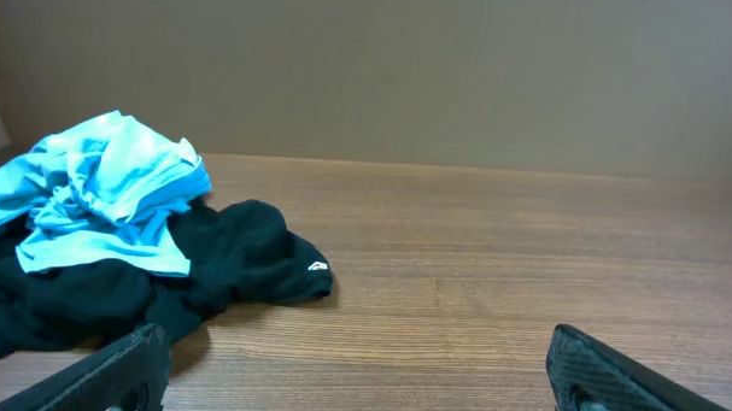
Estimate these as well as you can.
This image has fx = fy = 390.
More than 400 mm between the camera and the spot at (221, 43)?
yes

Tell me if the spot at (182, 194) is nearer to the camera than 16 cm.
no

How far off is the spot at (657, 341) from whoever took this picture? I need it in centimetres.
about 32.9 cm

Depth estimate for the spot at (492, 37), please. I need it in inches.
about 20.9 in

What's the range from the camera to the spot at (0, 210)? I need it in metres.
about 0.358 m

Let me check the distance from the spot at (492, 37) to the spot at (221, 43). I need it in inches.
about 14.7 in

